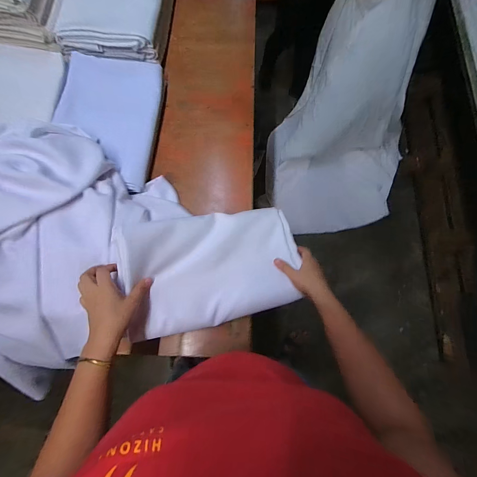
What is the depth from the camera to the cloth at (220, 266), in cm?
51.5
